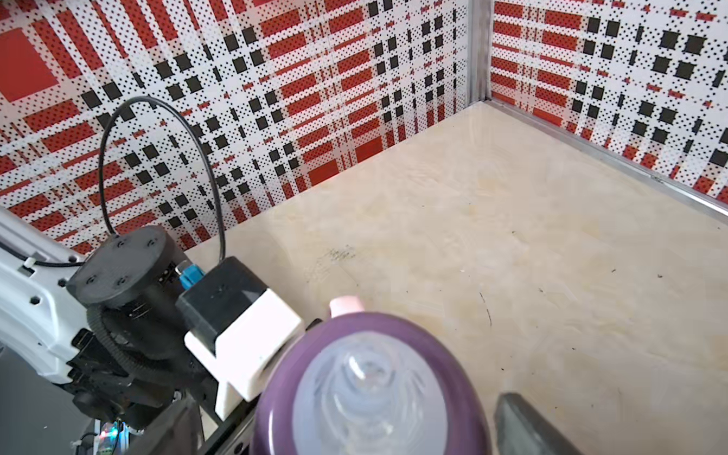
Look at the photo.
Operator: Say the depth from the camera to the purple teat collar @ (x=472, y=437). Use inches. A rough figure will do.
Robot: 4 in
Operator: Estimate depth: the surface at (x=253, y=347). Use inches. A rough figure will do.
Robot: 6 in
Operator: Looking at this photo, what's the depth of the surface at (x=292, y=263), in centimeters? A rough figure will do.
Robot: 59 cm
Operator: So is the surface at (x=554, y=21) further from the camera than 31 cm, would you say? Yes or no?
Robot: yes
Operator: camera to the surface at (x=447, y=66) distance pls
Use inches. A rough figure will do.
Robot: 31 in
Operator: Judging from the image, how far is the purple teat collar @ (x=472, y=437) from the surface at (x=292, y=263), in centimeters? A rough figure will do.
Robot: 52 cm
